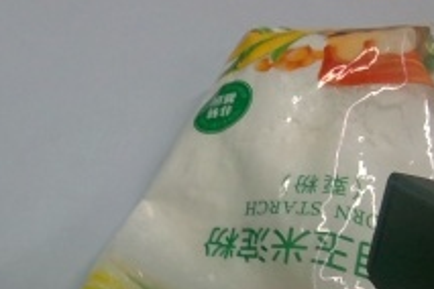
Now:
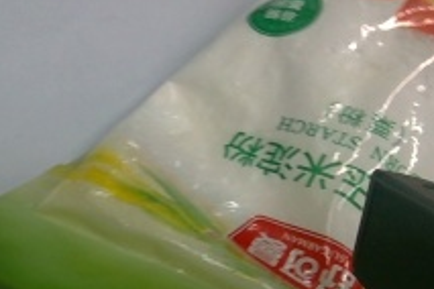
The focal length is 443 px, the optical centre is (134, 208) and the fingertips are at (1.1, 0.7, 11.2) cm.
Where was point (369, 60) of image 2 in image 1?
[307, 126]
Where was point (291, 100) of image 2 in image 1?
[249, 185]
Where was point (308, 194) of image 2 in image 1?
[288, 270]
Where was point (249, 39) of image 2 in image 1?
[199, 141]
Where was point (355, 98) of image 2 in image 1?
[305, 166]
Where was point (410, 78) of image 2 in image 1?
[347, 131]
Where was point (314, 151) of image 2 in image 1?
[282, 227]
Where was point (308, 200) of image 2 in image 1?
[290, 276]
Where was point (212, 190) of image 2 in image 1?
[200, 288]
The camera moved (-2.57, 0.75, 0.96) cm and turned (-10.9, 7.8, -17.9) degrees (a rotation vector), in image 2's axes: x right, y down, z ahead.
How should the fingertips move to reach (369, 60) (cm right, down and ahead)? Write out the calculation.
In image 1: (307, 126)
Lens distortion: small
Corrected for the turn = (307, 126) rotated by (10.9, -7.8, 17.9) degrees = (276, 91)
Parallax in x = 276 - 369 = -93 px
Pixels from centre = 276 - 134 = 142 px
Depth = (focal length * move right - pixels from centre * move ahead) / parallax = (443 * (-2.57) - 142 * 0.96) / (-93) = (-1138.51 - 136.32) / (-93) = -1274.83 / (-93) = 13.7 cm
Right of the camera = (x - centre x) * depth / focal length = (369 - 134) * 13.7 / 443 = 7.3 cm
Down from the camera = (y - centre y) * depth / focal length = (60 - 208) * 13.7 / 443 = -4.6 cm
From the fingertips = (right, down, depth) - fingertips = (7.3, -4.6, 13.7) - (1.1, 0.7, 11.2) = (6.2, -5.3, 2.5) cm
Between the fingers? no
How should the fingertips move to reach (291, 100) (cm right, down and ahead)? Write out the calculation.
In image 1: (249, 185)
Lens distortion: small
Corrected for the turn = (249, 185) rotated by (10.9, -7.8, 17.9) degrees = (203, 129)
Parallax in x = 203 - 291 = -88 px
Pixels from centre = 203 - 134 = 69 px
Depth = (focal length * move right - pixels from centre * move ahead) / parallax = (443 * (-2.57) - 69 * 0.96) / (-88) = (-1138.51 - 66.24) / (-88) = -1204.75 / (-88) = 13.7 cm
Right of the camera = (x - centre x) * depth / focal length = (291 - 134) * 13.7 / 443 = 4.9 cm
Down from the camera = (y - centre y) * depth / focal length = (100 - 208) * 13.7 / 443 = -3.3 cm
From the fingertips = (right, down, depth) - fingertips = (4.9, -3.3, 13.7) - (1.1, 0.7, 11.2) = (3.8, -4.0, 2.5) cm
Between the fingers? no
